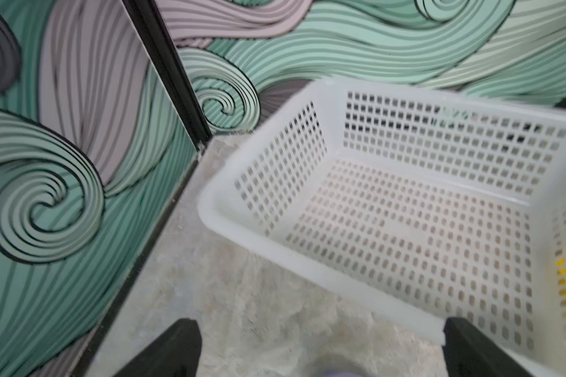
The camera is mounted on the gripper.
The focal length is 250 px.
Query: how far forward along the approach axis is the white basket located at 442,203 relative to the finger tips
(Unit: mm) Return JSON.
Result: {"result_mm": 212}
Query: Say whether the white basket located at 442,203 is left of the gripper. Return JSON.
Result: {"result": false}
